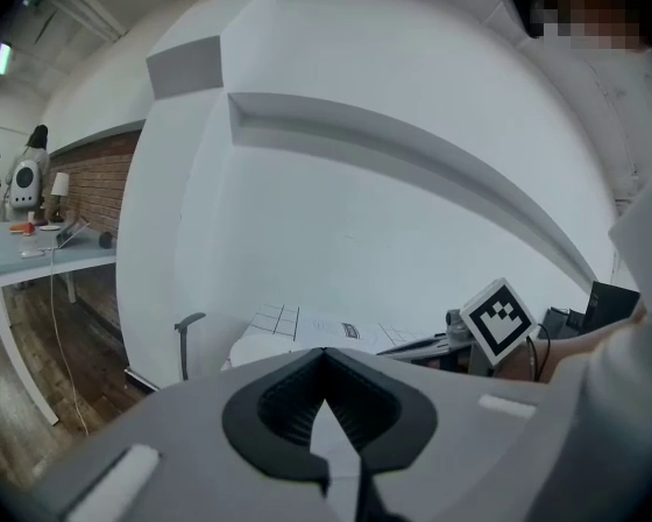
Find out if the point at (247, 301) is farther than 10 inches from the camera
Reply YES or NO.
YES
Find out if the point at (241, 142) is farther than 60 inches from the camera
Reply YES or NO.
NO
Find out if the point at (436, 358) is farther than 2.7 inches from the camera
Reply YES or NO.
YES
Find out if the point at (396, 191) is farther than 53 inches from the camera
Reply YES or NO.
NO
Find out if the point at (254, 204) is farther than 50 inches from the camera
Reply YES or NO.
NO
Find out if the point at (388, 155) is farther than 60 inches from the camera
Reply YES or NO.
NO
